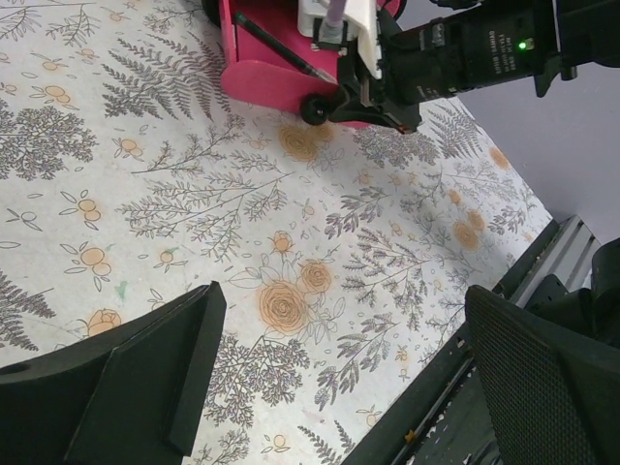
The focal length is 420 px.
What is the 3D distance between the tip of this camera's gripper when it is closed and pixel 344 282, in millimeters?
202

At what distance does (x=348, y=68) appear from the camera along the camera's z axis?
30.9 centimetres

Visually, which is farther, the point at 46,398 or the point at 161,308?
the point at 161,308

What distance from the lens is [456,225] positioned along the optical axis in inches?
18.57

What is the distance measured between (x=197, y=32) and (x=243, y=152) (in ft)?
0.479

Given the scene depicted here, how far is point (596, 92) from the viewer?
0.580m

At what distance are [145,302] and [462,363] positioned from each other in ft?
0.903

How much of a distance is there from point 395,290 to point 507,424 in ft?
0.889

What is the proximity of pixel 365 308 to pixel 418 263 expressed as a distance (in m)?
0.093

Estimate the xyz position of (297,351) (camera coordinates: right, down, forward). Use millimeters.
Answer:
(-8, 85, 298)

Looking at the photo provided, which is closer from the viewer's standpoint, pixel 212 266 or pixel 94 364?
pixel 94 364

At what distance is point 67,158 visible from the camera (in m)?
0.290

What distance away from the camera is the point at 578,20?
0.782 feet

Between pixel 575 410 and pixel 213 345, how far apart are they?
107 millimetres

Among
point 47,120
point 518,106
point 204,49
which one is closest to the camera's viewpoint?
point 47,120

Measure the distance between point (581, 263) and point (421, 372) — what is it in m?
0.395

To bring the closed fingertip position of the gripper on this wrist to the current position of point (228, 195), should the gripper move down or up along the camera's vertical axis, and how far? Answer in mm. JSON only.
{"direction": "up", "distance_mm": 50}

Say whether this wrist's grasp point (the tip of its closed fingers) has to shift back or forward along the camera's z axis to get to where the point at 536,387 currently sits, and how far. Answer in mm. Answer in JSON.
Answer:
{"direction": "back", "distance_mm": 61}

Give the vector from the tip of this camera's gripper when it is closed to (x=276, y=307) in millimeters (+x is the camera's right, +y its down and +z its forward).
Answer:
(-35, 35, 159)

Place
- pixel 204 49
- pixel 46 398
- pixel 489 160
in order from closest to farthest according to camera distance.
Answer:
1. pixel 46 398
2. pixel 204 49
3. pixel 489 160

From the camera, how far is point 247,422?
0.845 feet

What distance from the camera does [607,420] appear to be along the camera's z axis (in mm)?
62

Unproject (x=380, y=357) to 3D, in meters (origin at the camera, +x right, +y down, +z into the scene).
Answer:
(0.056, 0.100, 0.327)

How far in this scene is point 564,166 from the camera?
644 millimetres

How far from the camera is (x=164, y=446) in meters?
0.104

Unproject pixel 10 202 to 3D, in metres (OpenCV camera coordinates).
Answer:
(-0.175, -0.017, 0.259)
